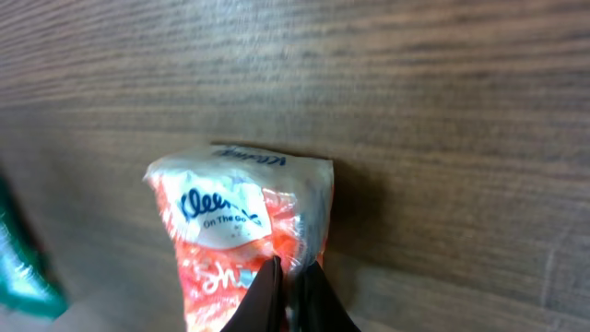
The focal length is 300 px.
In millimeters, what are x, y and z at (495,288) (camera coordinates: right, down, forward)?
(55, 33, 80)

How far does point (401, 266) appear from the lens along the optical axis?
91mm

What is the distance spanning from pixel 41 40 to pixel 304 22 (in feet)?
0.448

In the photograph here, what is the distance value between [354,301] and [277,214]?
1.96 inches

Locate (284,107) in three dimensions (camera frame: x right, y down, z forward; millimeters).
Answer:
(-2, -18, 91)

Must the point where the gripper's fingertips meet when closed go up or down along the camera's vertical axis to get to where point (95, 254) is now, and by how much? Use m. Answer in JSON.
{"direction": "down", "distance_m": 0.023}

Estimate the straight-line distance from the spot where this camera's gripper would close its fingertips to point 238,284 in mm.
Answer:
17

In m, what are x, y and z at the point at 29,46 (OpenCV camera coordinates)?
(-0.128, -0.058, 0.145)

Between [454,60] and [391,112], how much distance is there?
0.059ft

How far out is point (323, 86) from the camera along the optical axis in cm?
8.3

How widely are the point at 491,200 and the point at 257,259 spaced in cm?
6.5

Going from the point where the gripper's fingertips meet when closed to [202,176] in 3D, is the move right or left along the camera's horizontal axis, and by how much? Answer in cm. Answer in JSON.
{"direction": "left", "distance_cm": 2.6}

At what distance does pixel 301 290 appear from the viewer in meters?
0.080

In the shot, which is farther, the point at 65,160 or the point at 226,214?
the point at 65,160

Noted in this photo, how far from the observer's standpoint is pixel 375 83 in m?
0.076

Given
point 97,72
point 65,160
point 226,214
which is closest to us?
point 226,214

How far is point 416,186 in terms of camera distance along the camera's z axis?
81mm

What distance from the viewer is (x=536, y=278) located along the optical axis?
75 millimetres

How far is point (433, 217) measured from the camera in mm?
81

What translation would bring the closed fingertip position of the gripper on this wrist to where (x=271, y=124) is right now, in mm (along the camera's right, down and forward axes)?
(-6, -48, 1)

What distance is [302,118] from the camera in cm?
8.9

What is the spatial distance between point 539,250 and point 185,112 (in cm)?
11.4

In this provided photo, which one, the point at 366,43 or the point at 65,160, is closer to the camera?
the point at 366,43

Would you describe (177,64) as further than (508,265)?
Yes

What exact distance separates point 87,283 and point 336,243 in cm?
21.4

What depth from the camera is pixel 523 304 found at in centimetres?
7.8

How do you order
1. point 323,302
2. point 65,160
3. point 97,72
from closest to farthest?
point 323,302 → point 97,72 → point 65,160
